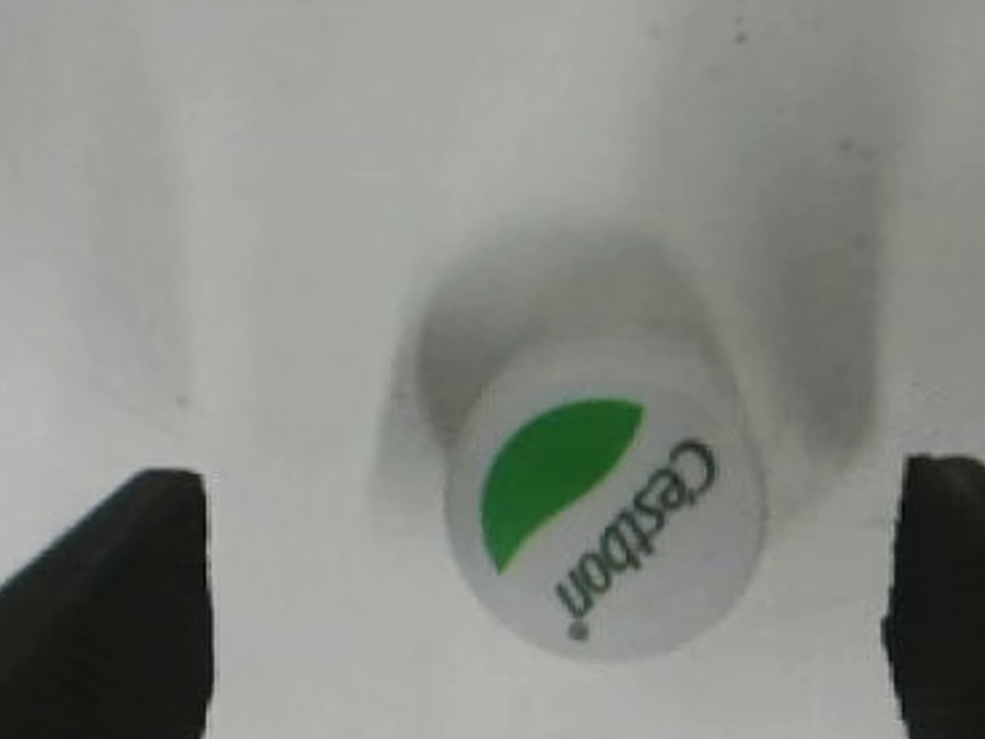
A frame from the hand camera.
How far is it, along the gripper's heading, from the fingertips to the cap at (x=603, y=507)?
The cap at (x=603, y=507) is 6 millimetres ahead.
